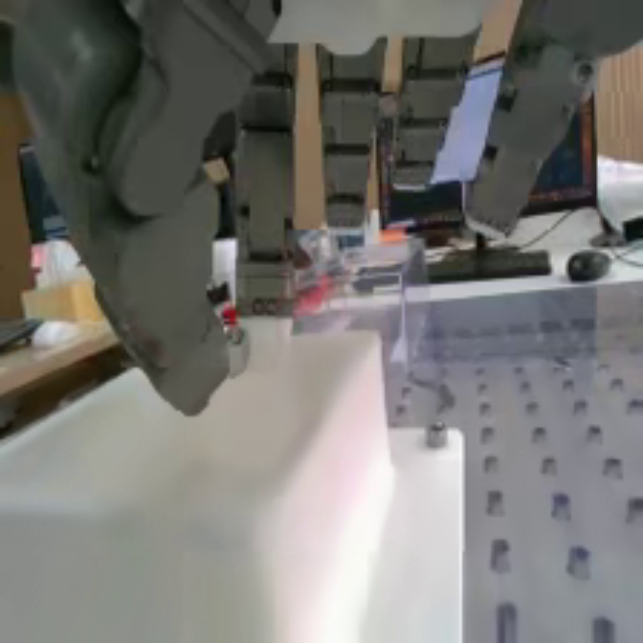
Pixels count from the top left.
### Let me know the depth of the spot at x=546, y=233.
Roughly 41.1 inches.

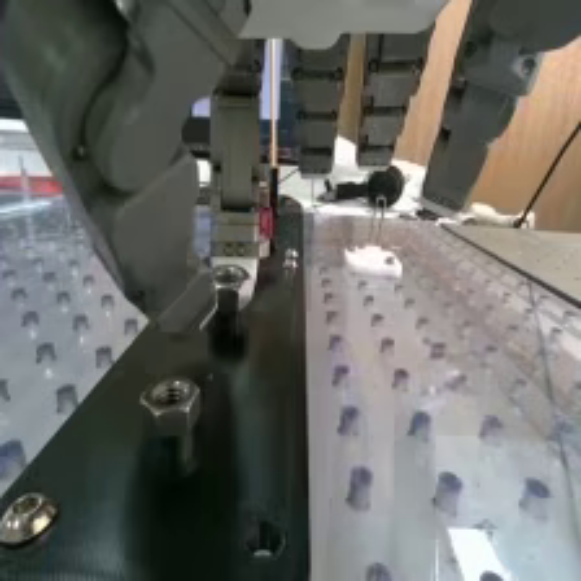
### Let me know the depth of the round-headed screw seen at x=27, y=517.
Roughly 2.8 inches.

